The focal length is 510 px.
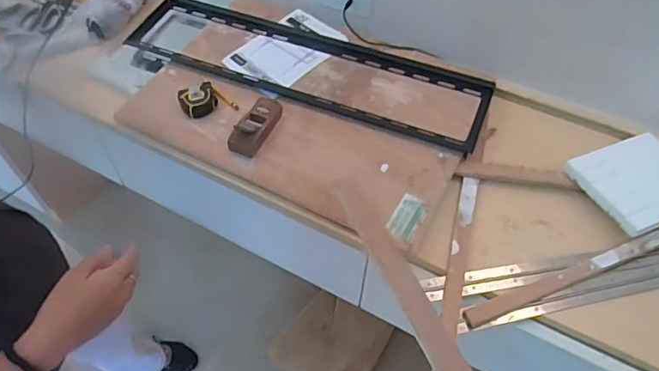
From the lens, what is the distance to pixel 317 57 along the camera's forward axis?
3.071 ft

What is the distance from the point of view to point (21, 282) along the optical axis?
0.641 meters

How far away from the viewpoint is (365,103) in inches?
34.49

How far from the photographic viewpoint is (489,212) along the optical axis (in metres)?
0.790

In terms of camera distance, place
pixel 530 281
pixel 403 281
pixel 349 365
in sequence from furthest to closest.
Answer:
pixel 349 365 > pixel 530 281 > pixel 403 281

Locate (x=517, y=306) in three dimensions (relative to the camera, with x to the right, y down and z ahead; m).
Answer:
(0.247, 0.159, 0.695)

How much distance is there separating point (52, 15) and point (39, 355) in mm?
787

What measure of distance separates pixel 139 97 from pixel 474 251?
60.0 cm

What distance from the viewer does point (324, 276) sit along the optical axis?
94.3cm

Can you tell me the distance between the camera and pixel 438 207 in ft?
2.530

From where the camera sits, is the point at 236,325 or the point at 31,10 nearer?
the point at 31,10

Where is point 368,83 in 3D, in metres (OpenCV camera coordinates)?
(0.067, -0.177, 0.901)

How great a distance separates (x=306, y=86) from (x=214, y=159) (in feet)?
0.698

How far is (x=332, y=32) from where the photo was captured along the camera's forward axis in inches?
38.36

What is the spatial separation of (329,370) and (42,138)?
0.912m

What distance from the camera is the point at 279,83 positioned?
902mm

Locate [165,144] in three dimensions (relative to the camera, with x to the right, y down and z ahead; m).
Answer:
(-0.271, -0.067, 0.831)

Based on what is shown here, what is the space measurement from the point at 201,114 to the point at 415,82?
1.221 feet

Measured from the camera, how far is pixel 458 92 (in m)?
0.890

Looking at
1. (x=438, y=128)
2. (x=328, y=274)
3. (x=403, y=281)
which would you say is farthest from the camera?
(x=328, y=274)

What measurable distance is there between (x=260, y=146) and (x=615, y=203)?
0.528 m

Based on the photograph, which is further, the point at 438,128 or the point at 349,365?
the point at 349,365

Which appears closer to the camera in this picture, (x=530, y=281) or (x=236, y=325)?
(x=530, y=281)
